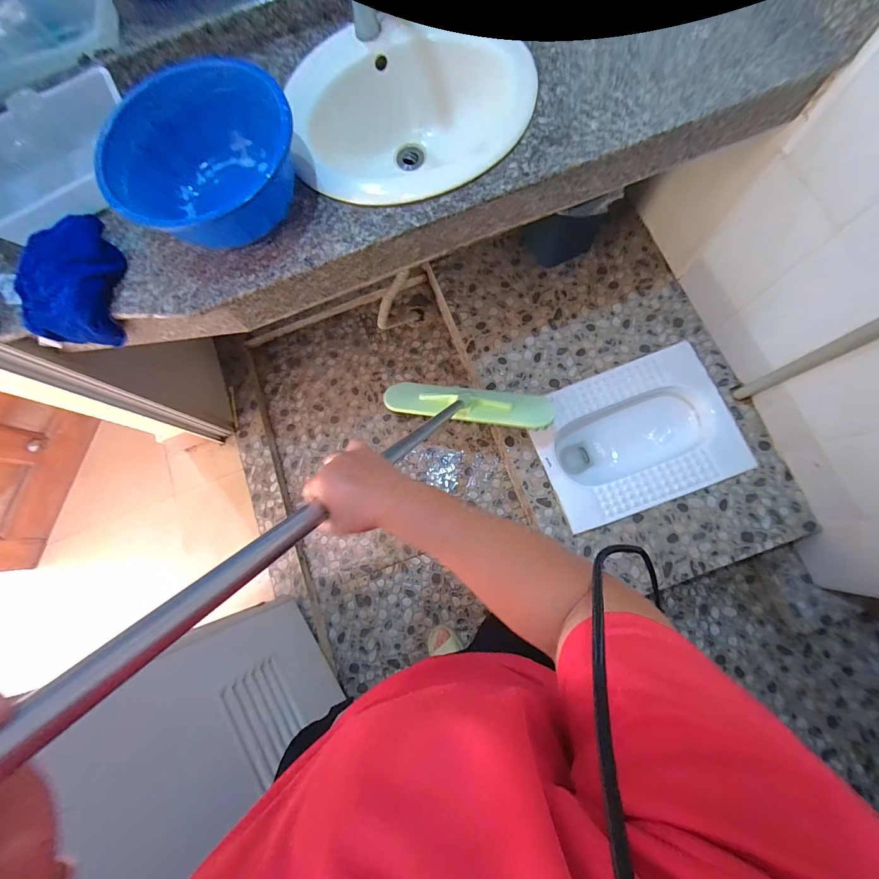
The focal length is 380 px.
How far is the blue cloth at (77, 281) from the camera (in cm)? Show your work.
Opposite edges: (70, 216), (71, 344)
Actual span: about 23.3 cm
Apparent span = sqrt((71 - 70)^2 + (344 - 216)^2) = 128 px
Distance from the camera = focal length * actual span / apparent span = 380 * 23.3 / 128 = 69.2 cm
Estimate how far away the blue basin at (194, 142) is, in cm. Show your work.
Opposite edges: (94, 156), (292, 156)
Actual span: about 33.8 cm
Apparent span = 292 - 94 = 198 px
Distance from the camera = focal length * actual span / apparent span = 380 * 33.8 / 198 = 64.9 cm
